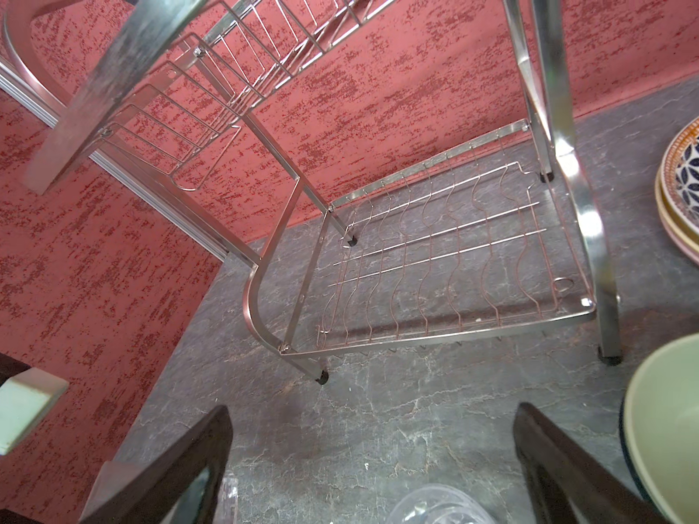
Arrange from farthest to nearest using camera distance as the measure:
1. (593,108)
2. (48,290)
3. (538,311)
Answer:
(48,290) > (593,108) > (538,311)

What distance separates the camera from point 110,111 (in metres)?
0.146

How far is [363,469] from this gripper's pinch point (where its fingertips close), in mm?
257

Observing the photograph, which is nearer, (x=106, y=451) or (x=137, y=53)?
(x=137, y=53)

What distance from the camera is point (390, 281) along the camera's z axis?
43.0 centimetres

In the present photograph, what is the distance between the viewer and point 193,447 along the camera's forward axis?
8.0 centimetres

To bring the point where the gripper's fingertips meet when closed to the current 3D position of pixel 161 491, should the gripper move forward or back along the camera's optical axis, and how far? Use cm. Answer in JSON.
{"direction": "back", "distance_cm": 2.6}

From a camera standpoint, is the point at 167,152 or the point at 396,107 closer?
the point at 396,107

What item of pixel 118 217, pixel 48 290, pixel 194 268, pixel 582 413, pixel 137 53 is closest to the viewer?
pixel 137 53

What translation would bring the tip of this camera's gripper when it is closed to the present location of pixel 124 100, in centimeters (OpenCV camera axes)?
(-11.0, -12.0, 4.9)

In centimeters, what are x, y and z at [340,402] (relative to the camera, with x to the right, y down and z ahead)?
(-1.0, 16.0, 36.6)

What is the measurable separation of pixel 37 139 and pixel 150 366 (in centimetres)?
48.9

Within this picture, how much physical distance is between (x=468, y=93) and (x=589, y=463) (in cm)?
48.3

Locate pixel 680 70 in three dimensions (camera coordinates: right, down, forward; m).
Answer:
(0.438, -0.236, 0.355)

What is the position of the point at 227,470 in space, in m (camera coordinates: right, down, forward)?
(-0.159, 0.257, 0.406)

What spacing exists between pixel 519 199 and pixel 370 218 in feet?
0.835

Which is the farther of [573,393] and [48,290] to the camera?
[48,290]

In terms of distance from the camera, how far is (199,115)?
0.575 metres

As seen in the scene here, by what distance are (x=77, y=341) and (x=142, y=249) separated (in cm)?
21.5

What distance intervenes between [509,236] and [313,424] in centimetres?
32.6

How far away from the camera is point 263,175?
65.8cm

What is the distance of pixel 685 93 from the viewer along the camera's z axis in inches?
12.76

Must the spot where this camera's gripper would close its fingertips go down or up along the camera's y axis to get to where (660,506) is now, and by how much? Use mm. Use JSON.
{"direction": "down", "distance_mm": 61}

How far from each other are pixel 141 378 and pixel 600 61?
992mm

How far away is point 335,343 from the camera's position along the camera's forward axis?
42.6 cm

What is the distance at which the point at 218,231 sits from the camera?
31.9 centimetres

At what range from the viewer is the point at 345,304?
45.8 cm
